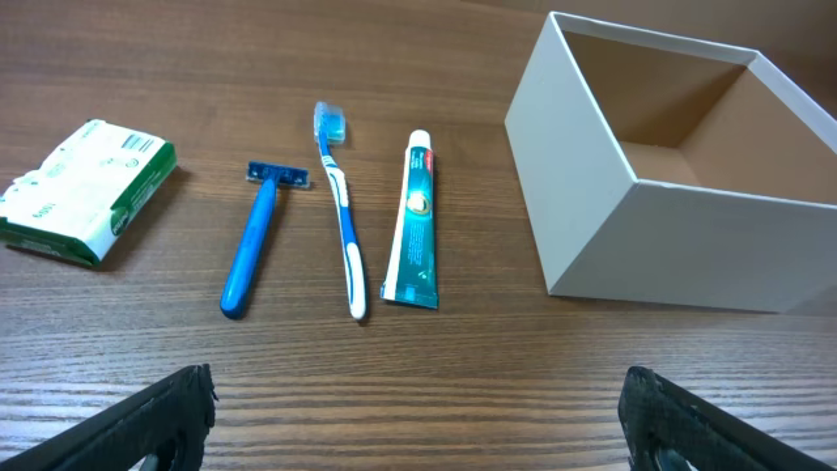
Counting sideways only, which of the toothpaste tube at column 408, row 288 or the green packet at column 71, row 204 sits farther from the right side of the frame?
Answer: the green packet
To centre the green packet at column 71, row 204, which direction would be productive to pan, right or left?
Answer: left
